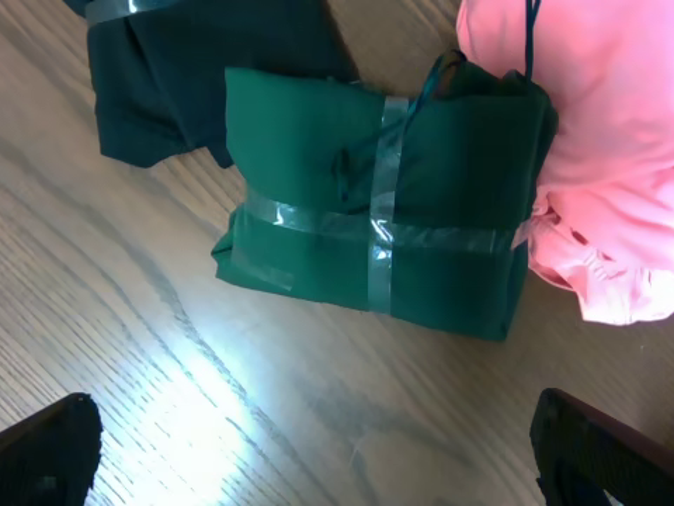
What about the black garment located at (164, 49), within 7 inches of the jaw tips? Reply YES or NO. NO
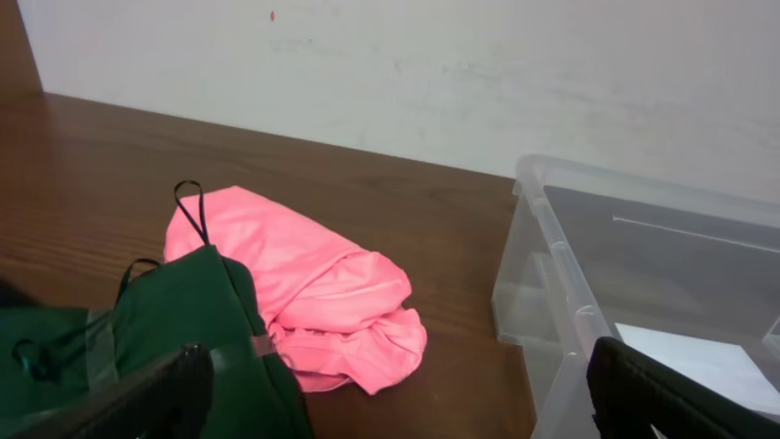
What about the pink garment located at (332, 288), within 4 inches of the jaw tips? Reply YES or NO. NO
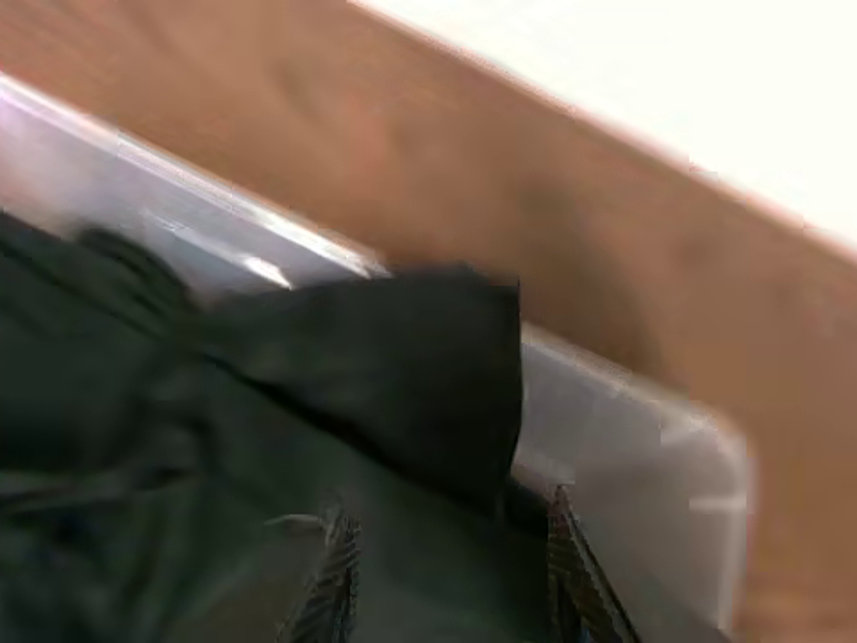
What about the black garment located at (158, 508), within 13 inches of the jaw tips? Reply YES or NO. YES
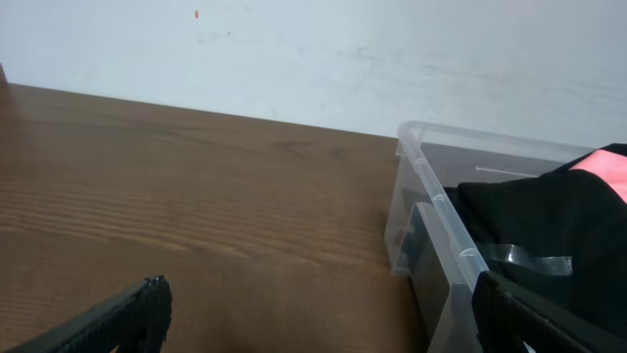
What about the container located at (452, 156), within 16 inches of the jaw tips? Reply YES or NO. YES
